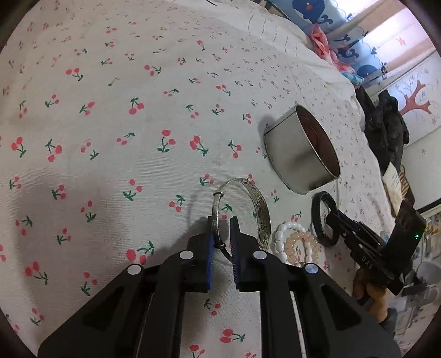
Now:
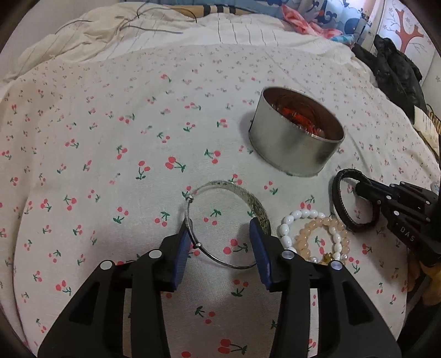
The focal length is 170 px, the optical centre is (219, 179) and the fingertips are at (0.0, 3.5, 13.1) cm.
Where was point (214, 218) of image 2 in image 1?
[225, 212]
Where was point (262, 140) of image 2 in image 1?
[276, 149]
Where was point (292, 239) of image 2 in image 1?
[283, 245]
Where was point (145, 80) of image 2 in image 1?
[176, 36]
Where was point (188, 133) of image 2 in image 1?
[216, 116]
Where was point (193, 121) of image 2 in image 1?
[222, 105]
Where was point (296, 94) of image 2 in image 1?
[312, 118]
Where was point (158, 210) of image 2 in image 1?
[174, 192]
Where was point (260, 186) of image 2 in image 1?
[267, 191]
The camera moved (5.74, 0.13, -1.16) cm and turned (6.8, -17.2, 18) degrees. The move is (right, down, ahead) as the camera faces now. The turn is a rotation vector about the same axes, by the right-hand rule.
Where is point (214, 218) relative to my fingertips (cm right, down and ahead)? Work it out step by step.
In image 1: (225, 212)
Lens distortion: small
Without the rotation = (225, 212) rotated by (-6.8, 17.2, -18) degrees = (293, 224)
Disparity in x = 293 − 214 = 79 px
Pixels from centre = 293 − 219 = 74 px
Depth = (focal length × move right − pixels from centre × move ahead) / disparity = (170 × 5.74 − 74 × (-1.16)) / 79 = (975.8 − (-85.84)) / 79 = 1061.64 / 79 = 13.4 cm
Right of the camera = (x − centre x) × depth / focal length = (214 − 219) × 13.4 / 170 = -0.4 cm
Down from the camera = (y − centre y) × depth / focal length = (218 − 179) × 13.4 / 170 = 3.1 cm
Offset = (right, down, depth) − fingertips = (-0.4, 3.1, 13.4) − (0.0, 3.5, 13.1) = (-0.4, -0.4, 0.3) cm
Would closing now pinch that exact spot? yes
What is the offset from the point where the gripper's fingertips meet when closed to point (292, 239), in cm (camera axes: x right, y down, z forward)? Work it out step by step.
In image 1: (283, 245)
Lens distortion: noticeable, but triangulation still works here
Without the rotation = (283, 245) rotated by (-6.8, 17.2, -18) degrees = (384, 247)
Disparity in x = 384 − 292 = 92 px
Pixels from centre = 384 − 219 = 165 px
Depth = (focal length × move right − pixels from centre × move ahead) / disparity = (170 × 5.74 − 165 × (-1.16)) / 92 = (975.8 − (-191.4)) / 92 = 1167.2 / 92 = 12.7 cm
Right of the camera ≈ 6.2 cm
Down from the camera ≈ 5.1 cm
Offset = (right, down, depth) − fingertips = (6.2, 5.1, 12.7) − (0.0, 3.5, 13.1) = (6.2, 1.6, -0.4) cm
Would closing now pinch that exact spot? no
